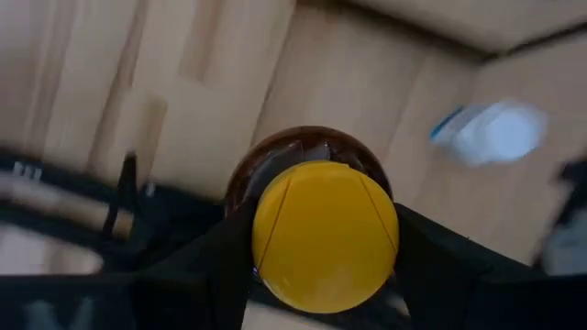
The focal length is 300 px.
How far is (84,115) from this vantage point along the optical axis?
306mm

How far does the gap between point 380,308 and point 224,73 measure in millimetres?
301

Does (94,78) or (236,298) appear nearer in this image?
(236,298)

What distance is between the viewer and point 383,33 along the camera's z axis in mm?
295

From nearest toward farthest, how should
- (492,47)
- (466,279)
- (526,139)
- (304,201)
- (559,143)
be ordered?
(466,279)
(304,201)
(526,139)
(492,47)
(559,143)

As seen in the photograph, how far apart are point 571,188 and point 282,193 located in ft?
1.249

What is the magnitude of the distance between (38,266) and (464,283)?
0.431 m

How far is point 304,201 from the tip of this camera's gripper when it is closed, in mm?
25

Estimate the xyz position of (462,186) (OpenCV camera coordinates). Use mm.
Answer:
(181, 20, 320)

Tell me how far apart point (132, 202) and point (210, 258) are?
0.897ft

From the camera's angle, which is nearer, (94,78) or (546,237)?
(94,78)

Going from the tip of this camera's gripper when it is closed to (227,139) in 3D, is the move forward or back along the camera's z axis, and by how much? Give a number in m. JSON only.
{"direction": "forward", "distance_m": 0.202}

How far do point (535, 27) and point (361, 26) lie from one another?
6.86 inches

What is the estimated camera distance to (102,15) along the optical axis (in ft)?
0.954

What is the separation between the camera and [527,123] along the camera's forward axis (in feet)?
0.748

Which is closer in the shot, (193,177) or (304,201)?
(304,201)

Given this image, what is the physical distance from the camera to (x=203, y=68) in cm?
30.0

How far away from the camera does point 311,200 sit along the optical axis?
0.088 meters

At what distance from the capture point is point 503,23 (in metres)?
0.254

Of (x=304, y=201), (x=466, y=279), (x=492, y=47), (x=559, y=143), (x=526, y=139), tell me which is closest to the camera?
(x=466, y=279)

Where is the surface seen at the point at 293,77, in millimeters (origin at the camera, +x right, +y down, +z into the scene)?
(-2, -92, 301)

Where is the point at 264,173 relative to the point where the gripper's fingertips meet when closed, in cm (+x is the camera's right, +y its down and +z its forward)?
(-2.2, -1.7, 0.6)

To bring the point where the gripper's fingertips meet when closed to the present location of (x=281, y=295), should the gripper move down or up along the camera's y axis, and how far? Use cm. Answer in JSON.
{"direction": "down", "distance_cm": 2.0}

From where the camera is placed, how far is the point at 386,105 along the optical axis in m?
0.306

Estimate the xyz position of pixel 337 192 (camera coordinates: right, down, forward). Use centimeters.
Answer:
(1.2, 0.7, 8.8)

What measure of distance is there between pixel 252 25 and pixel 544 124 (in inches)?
12.60

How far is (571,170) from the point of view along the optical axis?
314 mm
